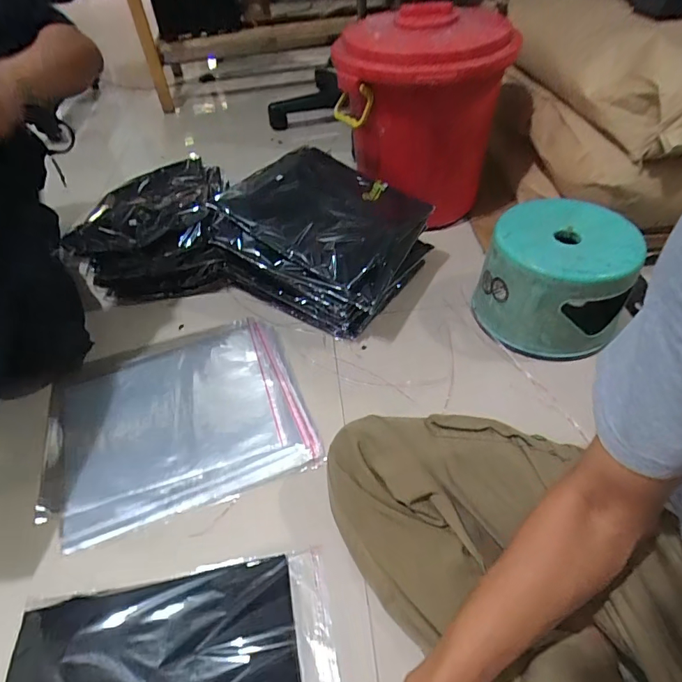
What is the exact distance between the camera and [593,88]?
88.5 cm

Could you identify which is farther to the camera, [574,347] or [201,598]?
[574,347]

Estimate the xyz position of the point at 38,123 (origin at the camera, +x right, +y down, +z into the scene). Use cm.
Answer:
(-102.4, -73.6, 152.7)

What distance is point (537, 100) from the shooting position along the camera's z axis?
1.044 metres

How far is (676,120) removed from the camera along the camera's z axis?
0.780m

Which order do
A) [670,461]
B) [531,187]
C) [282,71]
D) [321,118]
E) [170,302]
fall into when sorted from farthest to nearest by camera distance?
[282,71]
[321,118]
[531,187]
[170,302]
[670,461]

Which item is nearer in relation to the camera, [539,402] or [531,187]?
[539,402]

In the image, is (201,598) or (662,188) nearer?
(201,598)

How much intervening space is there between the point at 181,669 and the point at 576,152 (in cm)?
106.8

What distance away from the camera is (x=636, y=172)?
33.16 inches

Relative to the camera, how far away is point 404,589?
501mm

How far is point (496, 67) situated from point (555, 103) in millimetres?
176

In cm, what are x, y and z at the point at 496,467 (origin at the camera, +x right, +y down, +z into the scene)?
(17.3, 14.1, 50.2)

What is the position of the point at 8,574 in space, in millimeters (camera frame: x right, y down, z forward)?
(-443, 310, 599)

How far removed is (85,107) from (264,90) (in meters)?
0.801

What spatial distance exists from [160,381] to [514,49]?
0.952 m

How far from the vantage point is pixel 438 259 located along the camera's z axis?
3.154 ft

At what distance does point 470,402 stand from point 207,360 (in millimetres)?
462

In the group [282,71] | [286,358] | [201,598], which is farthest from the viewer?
[282,71]

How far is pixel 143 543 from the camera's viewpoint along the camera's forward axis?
60.7 centimetres

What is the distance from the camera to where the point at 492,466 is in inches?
19.82

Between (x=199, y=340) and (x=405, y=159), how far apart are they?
57.1 centimetres

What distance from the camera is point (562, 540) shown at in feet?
1.267
